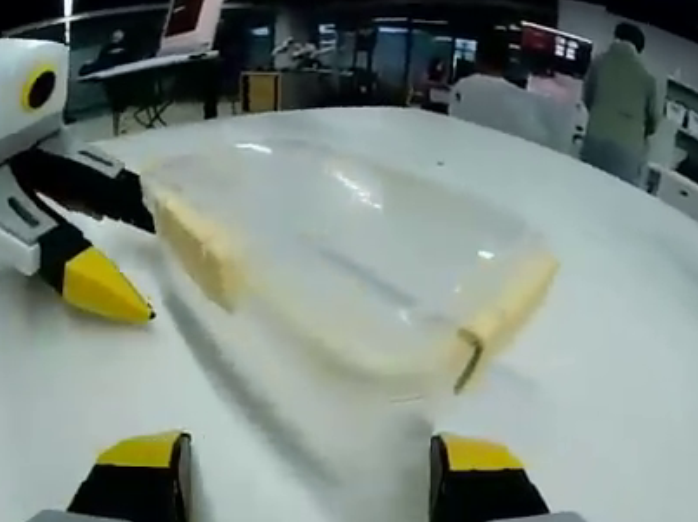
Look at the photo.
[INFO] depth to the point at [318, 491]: 0.107 meters
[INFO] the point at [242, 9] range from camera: 4.604 meters
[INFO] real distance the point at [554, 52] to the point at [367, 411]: 3.492 meters
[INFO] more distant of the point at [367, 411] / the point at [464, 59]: the point at [464, 59]
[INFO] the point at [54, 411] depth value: 0.108 meters
